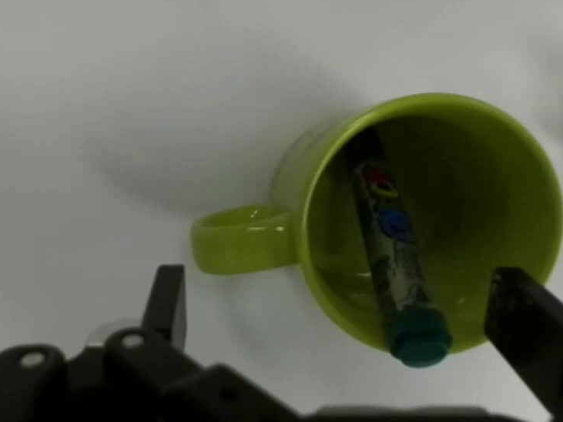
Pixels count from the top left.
Input: Which of pixel [544, 61] or pixel [477, 132] is the shorter distance from the camera?
Output: It looks like pixel [477, 132] is nearer.
Input: Distance of the marker located at [393, 247] from camera < 8 cm? (Y/N)
Output: N
Input: What distance is there between the marker located at [393, 247] and pixel [480, 177], in cm?
Output: approx 5.3 cm
Input: Give an estimate of the distance between pixel [482, 362] and pixel [427, 158]. Report lengths in cm.
Output: Around 11.3 cm, point to point.
Input: Along the viewing direction, how far away is pixel [482, 362], in cm?
Output: Looks like 29.1 cm.
Input: Looking at this photo, what's the depth of pixel [101, 156], in cm?
Output: Roughly 25.7 cm.
Input: what is distance between pixel [371, 314] and pixel [477, 132]
Report lengths in cm.
Output: Just about 7.2 cm.
Input: Quick one: pixel [427, 158] or pixel [371, 314], which is farther out from the camera?
Output: Pixel [427, 158] lies farther out.
